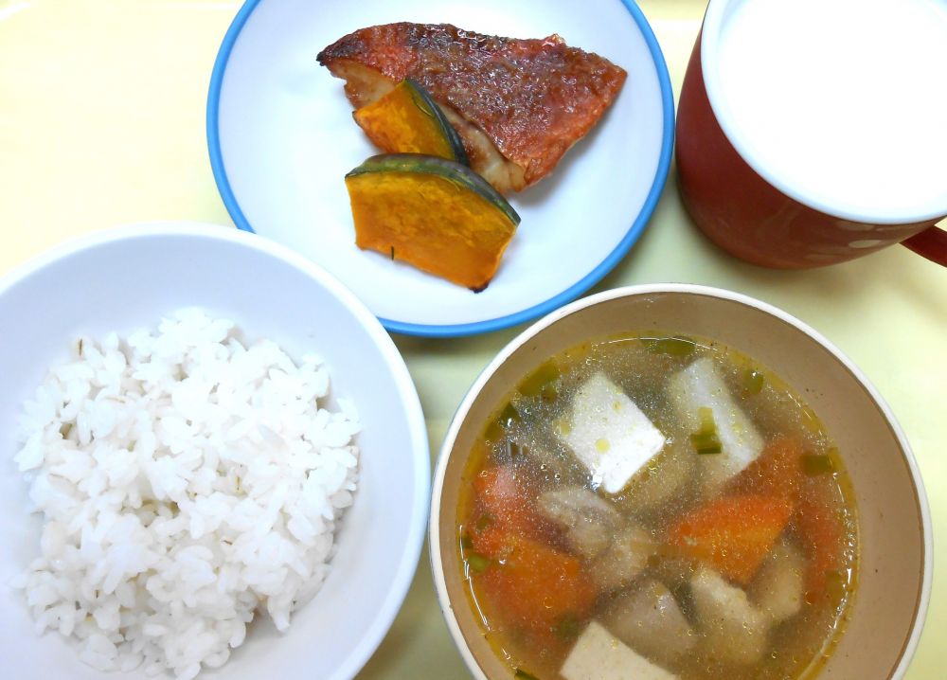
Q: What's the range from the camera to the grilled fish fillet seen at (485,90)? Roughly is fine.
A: 294 millimeters
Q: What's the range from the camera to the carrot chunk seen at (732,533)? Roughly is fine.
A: 270 millimeters
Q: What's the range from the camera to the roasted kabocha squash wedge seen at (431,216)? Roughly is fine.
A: 286 millimeters
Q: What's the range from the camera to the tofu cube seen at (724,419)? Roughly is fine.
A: 276 millimeters
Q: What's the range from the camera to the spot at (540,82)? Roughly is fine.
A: 295 millimeters
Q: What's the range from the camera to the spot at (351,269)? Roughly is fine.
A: 295 millimeters
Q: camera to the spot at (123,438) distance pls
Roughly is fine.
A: 265 millimeters
